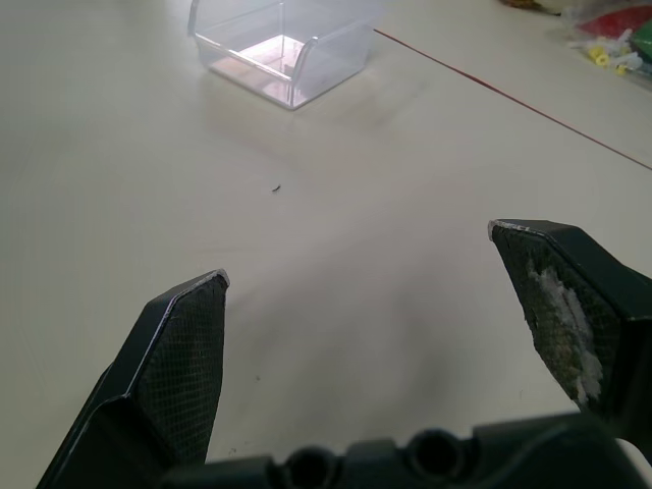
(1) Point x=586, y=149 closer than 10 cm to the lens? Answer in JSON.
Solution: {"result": false}
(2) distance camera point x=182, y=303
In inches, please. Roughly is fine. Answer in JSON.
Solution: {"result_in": 3}
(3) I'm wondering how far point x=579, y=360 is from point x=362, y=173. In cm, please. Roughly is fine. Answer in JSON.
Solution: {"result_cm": 14}
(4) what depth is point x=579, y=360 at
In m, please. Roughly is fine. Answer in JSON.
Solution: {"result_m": 0.07}
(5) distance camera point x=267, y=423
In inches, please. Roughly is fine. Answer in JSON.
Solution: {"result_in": 4}
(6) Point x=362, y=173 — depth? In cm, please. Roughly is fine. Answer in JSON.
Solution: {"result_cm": 20}
